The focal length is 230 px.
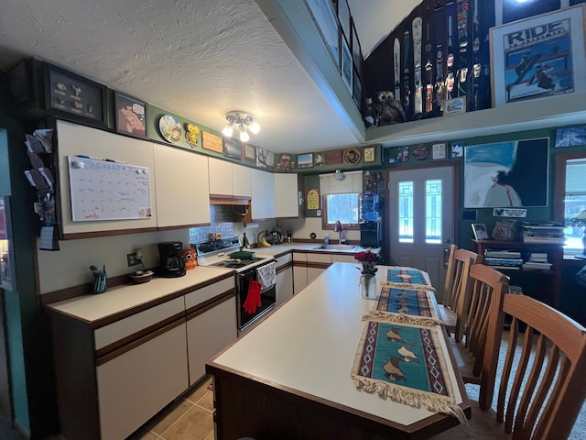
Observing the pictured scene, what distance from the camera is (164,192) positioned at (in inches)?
78.3

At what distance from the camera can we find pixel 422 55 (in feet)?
10.2

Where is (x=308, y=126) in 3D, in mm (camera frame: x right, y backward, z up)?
(159, -2467, 990)

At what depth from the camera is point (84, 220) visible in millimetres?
1470

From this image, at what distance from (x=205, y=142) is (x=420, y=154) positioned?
2.79 metres

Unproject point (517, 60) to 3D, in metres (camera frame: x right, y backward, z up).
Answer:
(2.47, -2.57, 1.76)

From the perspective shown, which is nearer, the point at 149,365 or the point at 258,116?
the point at 149,365

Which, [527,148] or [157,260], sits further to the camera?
[527,148]

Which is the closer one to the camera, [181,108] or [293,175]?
[181,108]

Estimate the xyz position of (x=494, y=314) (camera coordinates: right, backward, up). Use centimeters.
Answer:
(92, -106, -43)

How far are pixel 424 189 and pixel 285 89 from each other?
250 cm

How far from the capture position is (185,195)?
2.18m

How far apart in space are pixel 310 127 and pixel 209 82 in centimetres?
123

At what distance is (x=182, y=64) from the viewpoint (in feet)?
4.52

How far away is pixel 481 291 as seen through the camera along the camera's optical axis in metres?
1.35

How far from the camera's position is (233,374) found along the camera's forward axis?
0.88 metres

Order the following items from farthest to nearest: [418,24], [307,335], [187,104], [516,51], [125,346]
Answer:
[418,24] → [516,51] → [187,104] → [125,346] → [307,335]

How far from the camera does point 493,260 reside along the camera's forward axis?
2674mm

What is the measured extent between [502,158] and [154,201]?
3.85 m

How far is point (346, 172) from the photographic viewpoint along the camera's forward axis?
3.68 meters

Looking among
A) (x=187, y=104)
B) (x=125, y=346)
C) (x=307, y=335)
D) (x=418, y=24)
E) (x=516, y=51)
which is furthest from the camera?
(x=418, y=24)

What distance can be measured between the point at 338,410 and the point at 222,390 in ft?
1.72

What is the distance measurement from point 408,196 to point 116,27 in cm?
341
